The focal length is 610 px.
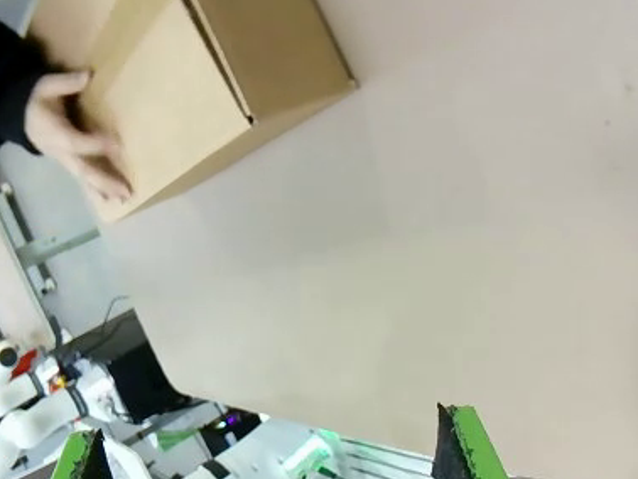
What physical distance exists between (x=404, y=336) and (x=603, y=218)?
9.16 inches

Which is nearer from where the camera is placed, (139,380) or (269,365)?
(269,365)

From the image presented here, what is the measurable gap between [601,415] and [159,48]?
16.59 inches

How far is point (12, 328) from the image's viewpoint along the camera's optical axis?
6.593 feet

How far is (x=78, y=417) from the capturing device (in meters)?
1.916

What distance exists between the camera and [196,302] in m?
0.837

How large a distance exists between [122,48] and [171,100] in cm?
7.6

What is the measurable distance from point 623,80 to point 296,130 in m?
0.295

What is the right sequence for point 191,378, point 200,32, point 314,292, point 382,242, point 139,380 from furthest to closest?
point 139,380, point 191,378, point 314,292, point 382,242, point 200,32

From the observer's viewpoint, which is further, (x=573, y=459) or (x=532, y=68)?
(x=573, y=459)

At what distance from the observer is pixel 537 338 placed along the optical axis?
1.387 feet

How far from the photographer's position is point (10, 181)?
4.239m

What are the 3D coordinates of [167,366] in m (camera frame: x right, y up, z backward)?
(-0.263, -0.222, -1.039)

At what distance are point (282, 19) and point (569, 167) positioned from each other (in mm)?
223

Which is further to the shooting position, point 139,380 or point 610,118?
point 139,380

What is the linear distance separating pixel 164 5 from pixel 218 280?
1.343ft

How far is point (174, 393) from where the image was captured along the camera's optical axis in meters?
1.961

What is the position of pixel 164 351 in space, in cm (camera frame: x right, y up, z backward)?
(-26.3, -19.1, -101.5)

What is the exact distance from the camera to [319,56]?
17.35 inches

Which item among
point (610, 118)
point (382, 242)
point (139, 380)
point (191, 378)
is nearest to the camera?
point (610, 118)

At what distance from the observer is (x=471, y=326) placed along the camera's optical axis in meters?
0.471

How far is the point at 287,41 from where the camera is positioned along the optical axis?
0.427 m

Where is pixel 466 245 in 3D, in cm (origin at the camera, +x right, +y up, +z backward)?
(10.9, -0.3, -44.5)
